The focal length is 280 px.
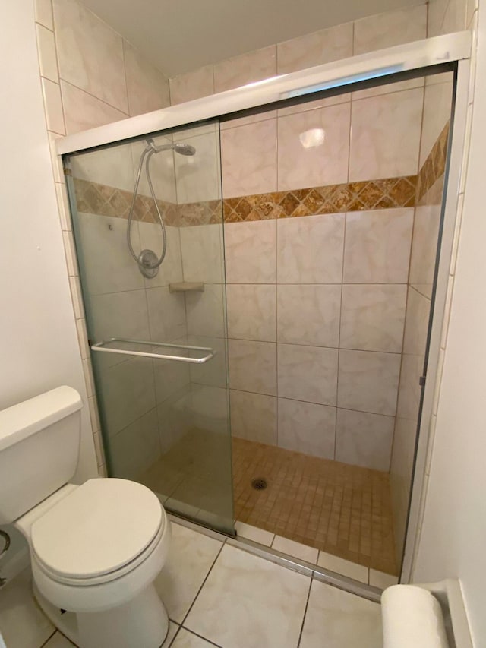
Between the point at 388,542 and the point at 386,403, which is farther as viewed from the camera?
the point at 386,403

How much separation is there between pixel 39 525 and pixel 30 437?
11.1 inches

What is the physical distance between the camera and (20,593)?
111cm

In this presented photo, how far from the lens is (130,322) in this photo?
1.44 m

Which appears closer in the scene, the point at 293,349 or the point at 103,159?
the point at 103,159

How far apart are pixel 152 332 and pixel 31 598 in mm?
1148

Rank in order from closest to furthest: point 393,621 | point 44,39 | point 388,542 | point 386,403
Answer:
point 393,621
point 44,39
point 388,542
point 386,403

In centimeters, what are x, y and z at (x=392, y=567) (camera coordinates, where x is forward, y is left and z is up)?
(117, -63, -103)

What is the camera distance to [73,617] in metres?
1.00

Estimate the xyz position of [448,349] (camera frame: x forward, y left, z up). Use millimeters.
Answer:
(742, -547, -67)

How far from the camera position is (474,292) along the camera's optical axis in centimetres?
59

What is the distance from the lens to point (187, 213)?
4.10 ft

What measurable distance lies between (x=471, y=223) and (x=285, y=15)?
1.41 metres

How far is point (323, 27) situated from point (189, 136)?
3.27 feet

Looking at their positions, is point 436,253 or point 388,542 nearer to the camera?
point 436,253

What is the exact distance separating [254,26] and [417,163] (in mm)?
1032

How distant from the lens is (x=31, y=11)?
1032mm

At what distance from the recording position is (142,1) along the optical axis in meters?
1.19

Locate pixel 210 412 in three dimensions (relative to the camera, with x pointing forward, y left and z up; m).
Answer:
(1.36, 0.16, -0.43)

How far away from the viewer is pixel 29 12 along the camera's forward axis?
1.03 meters

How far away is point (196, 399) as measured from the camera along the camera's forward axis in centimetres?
140

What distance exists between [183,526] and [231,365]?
99cm

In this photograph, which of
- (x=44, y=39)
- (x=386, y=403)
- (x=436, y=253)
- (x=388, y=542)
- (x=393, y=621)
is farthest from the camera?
(x=386, y=403)
